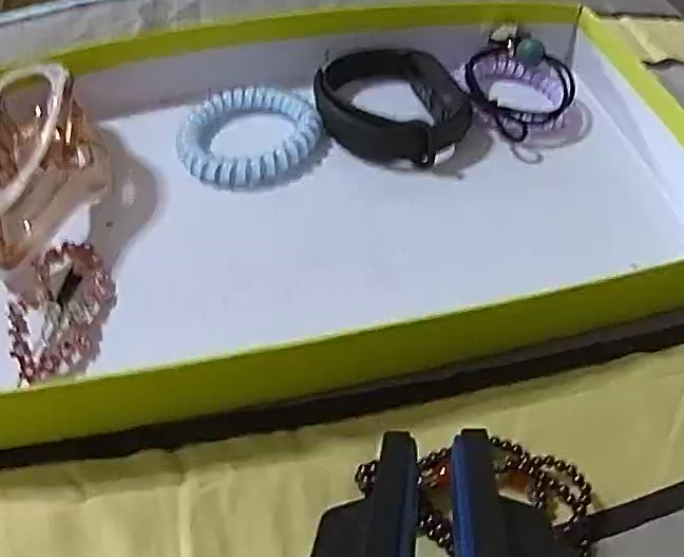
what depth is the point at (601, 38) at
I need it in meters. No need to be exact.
It's 0.26 meters away.

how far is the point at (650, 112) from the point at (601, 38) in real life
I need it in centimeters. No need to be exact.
About 5 centimeters, straight-line.

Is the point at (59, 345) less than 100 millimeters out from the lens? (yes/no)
No

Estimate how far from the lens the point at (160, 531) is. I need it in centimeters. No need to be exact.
15 centimeters or so.

